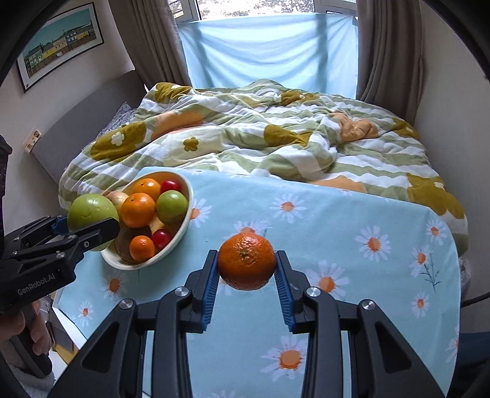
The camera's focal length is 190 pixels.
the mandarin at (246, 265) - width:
0.035 meters
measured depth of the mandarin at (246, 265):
0.101 meters
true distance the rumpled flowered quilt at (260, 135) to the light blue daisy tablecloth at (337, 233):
0.526 meters
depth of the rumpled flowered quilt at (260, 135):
0.664 meters
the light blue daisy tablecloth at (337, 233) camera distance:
0.247 meters
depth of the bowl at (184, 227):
0.249 meters
